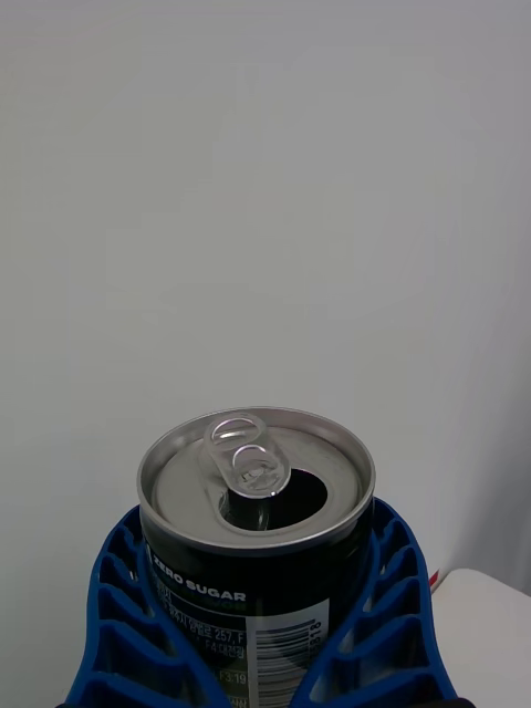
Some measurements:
The camera is separated from pixel column 245, row 96 by 226 millimeters.
Of pixel column 174, row 366 and pixel column 407, row 47, the shallower in depth is pixel column 174, row 366.
The camera sees pixel column 472, row 126 at a depth of 400 millimeters.
Between pixel column 225, row 194 and pixel column 267, row 364, the one more in the foreground is pixel column 225, row 194.
